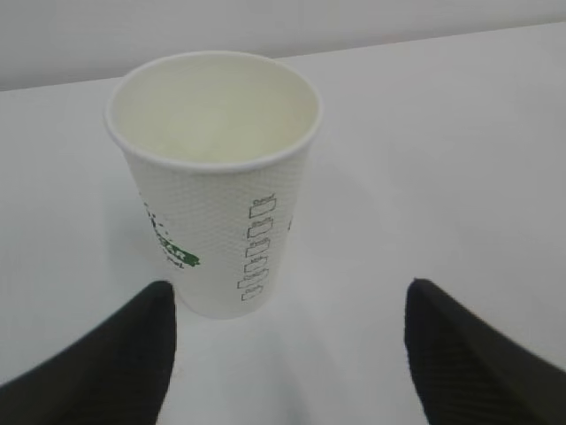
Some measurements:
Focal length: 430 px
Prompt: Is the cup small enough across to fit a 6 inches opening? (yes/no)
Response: Yes

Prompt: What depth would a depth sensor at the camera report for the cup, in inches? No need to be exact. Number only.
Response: 6

